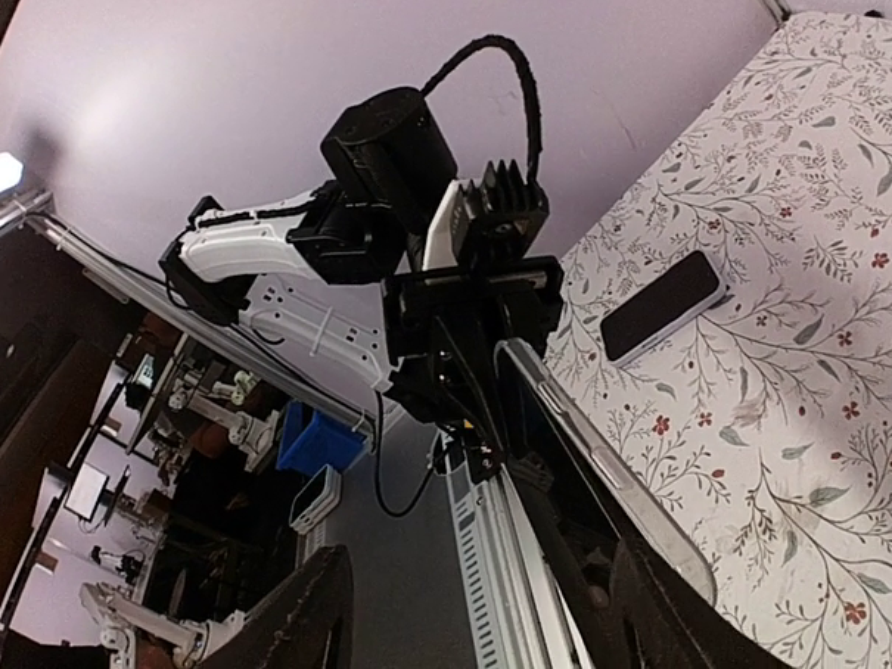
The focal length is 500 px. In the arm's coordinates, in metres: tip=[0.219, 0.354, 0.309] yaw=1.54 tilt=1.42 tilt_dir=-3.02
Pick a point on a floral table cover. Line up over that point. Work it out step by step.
Floral table cover: pixel (782, 425)
Where the gripper would land: (819, 647)
Gap right in the picture ~ 0.036 m, ignoring height (the point only appears left of the landing spot because of the viewpoint)
Gap up in the picture ~ 0.170 m
Picture right, in the arm's axes = (cos(yaw), sin(yaw)) = (cos(1.54), sin(1.54)) = (0.031, 1.000)
Picture up, in the arm's axes = (-sin(yaw), cos(yaw)) = (-1.000, 0.031)
Move = gap right * picture right + gap up * picture up = 0.036 * (0.031, 1.000) + 0.170 * (-1.000, 0.031) = (-0.169, 0.041) m
New position = tip + move = (0.219, 0.354) + (-0.169, 0.041) = (0.050, 0.395) m
Length of the move = sqrt((-0.169)**2 + 0.041**2) = 0.174 m
Lined up before moving (within 0.02 m)? 0.174 >= 0.02, so no
